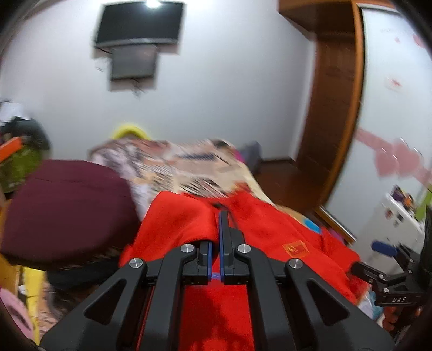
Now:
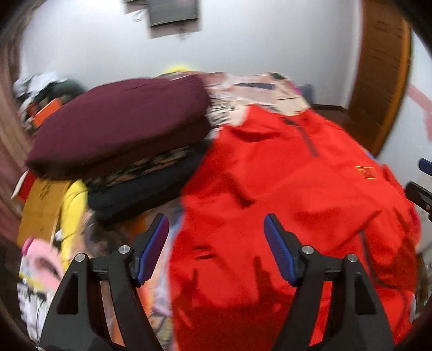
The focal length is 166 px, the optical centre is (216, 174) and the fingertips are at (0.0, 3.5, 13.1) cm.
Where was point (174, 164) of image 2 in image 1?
[112, 257]
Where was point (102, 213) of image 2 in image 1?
[59, 287]
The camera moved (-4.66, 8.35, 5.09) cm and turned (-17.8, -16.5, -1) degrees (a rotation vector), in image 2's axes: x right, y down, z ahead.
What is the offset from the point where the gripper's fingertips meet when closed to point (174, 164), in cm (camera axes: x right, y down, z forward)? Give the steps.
Same point in image 1: (112, 257)
Lens distortion: too large to triangulate
Depth by eye ≈ 26.9 cm
Right of the camera ≈ -7.1 cm
Down from the camera ≈ -1.7 cm
Offset = (right, down, depth) - fingertips = (-7.1, -1.7, 26.9) - (0.0, 3.5, 13.1) = (-7.1, -5.2, 13.8) cm
If I closed now, would that point be between the fingertips? no
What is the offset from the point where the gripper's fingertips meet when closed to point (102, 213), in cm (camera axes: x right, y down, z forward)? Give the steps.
Same point in image 1: (59, 287)
Lens distortion: too large to triangulate
Depth by eye ≈ 25.6 cm
Right of the camera ≈ -21.8 cm
Down from the camera ≈ 7.6 cm
Offset = (right, down, depth) - fingertips = (-21.8, 7.6, 25.6) - (0.0, 3.5, 13.1) = (-21.8, 4.1, 12.5) cm
If I closed now, would that point be between the fingertips? no
